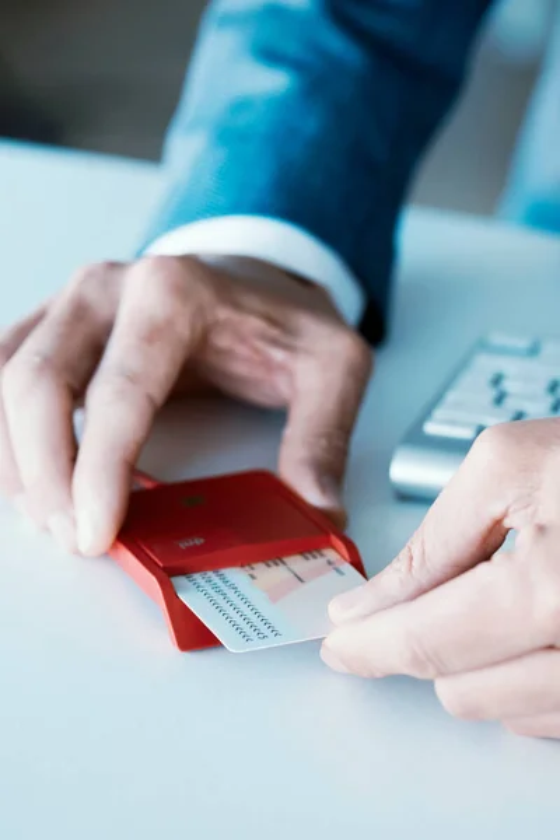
distance from camera to the credit card?
1. 100.6 centimeters
2. 52.5 centimeters
-> 2. 52.5 centimeters
